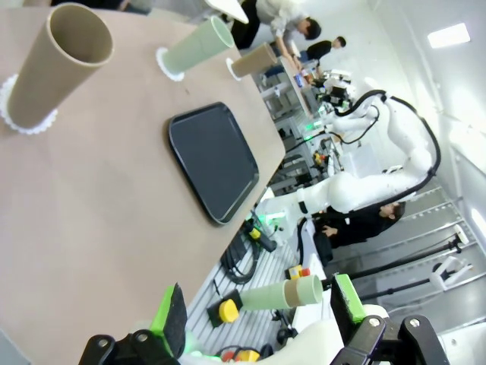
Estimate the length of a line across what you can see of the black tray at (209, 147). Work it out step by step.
True span ≈ 26.1 cm
Edge pixels: (192, 111), (238, 206)
Span in pixels = √((238 - 192)² + (206 - 111)²) = 106 px
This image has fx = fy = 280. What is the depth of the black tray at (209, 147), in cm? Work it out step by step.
Distance from the camera = focal length · true span / span in pixels = 280 · 26.1 / 106 = 68.9 cm
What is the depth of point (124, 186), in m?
0.411
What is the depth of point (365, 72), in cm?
449.5
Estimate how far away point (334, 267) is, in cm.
413.2
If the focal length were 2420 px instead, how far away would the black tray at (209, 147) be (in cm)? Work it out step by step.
Distance from the camera = focal length · true span / span in pixels = 2420 · 26.1 / 106 = 595.9 cm
